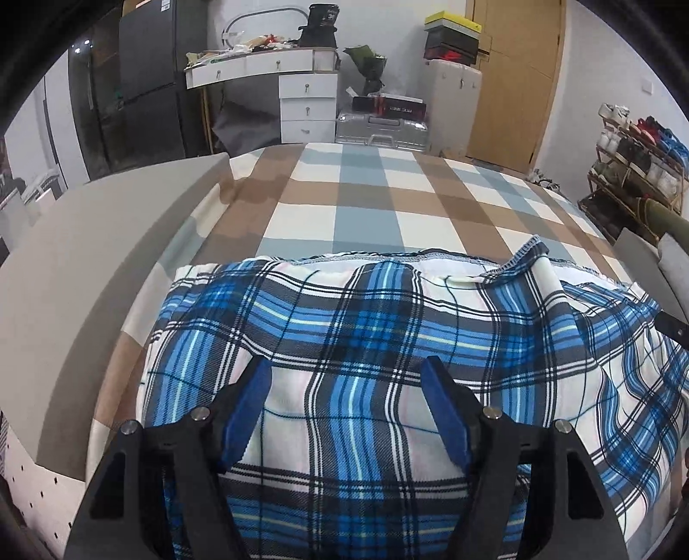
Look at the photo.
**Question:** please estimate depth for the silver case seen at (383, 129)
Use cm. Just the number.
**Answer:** 105.6

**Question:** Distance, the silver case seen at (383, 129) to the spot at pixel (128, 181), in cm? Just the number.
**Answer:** 114.2

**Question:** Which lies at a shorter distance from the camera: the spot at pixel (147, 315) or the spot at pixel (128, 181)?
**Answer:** spot at pixel (147, 315)

